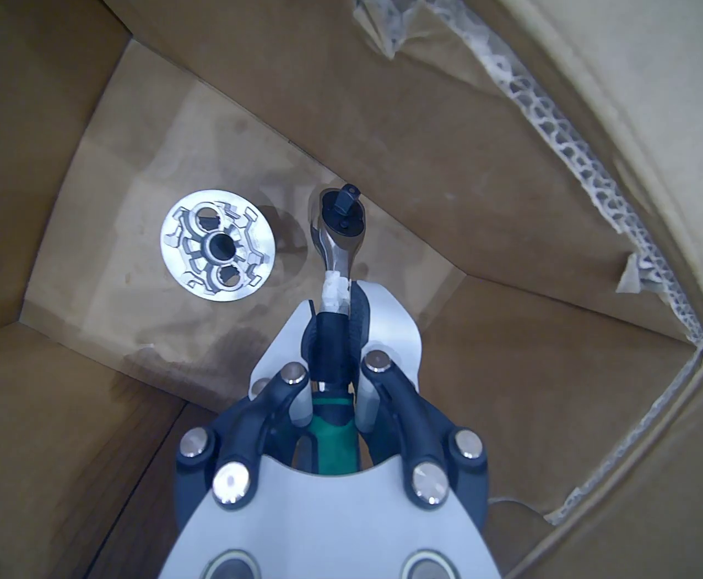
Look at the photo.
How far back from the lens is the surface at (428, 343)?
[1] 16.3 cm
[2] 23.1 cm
[2] 23.1 cm
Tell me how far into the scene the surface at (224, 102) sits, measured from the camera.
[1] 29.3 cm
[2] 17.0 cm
[2] 17.0 cm
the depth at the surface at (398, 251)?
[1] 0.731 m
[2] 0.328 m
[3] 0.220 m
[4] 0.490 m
[3] 0.220 m
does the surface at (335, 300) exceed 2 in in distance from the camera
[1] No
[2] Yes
[2] Yes
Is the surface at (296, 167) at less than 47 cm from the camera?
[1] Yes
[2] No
[1] Yes
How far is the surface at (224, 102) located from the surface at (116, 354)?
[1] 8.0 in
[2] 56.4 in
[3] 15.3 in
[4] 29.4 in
[1] 8.0 in
